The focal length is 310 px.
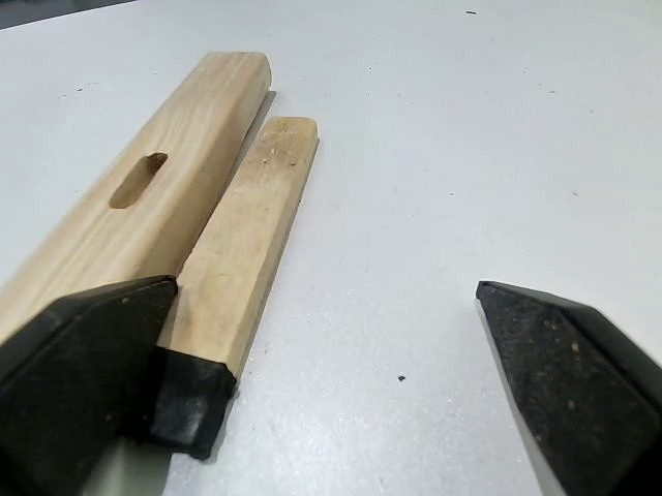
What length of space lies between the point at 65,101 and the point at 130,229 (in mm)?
161

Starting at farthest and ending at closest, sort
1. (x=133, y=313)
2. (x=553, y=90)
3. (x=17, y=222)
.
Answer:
(x=553, y=90) → (x=17, y=222) → (x=133, y=313)

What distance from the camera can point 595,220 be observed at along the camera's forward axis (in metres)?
0.116

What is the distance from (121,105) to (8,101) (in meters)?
0.091

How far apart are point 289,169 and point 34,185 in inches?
4.63

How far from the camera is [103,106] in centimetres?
18.4

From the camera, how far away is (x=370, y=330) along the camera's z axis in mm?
96

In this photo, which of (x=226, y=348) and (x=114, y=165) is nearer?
(x=226, y=348)

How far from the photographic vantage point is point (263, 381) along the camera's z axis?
0.090m

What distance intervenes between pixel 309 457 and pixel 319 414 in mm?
10

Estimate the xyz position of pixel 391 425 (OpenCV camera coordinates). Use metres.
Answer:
(0.016, 0.042, 0.083)

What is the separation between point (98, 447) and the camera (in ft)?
0.215

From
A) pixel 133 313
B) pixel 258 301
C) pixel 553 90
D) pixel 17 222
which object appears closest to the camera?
pixel 133 313

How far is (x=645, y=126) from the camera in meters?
0.148

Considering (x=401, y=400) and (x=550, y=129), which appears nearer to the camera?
(x=401, y=400)

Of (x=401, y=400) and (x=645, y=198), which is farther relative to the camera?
(x=645, y=198)

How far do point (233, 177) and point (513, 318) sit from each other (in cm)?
12.1

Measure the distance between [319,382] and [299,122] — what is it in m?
0.120

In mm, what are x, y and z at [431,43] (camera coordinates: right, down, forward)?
(69, -149, 211)

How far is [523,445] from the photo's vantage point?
0.259 ft

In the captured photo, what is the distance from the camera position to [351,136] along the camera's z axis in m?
0.152

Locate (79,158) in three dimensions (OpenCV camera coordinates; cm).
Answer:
(-12.1, -5.2, 15.2)

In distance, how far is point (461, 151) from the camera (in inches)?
5.57
